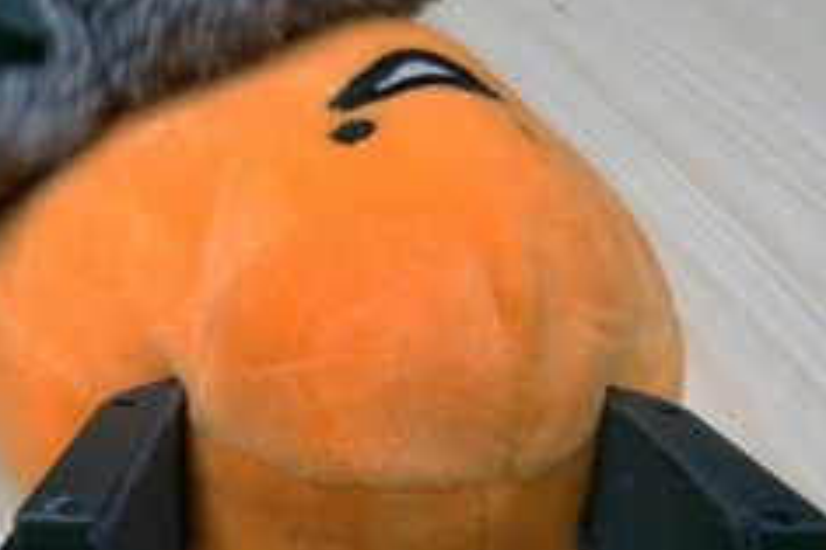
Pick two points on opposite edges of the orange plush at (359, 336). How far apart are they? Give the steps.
True size ≈ 6.9 cm
Opposite edges: (189, 507), (558, 138)
Apparent size = √((558 − 189)² + (507 − 138)²) = 522 px
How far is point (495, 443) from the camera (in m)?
0.087
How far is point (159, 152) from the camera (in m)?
0.095
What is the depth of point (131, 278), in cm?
9.3
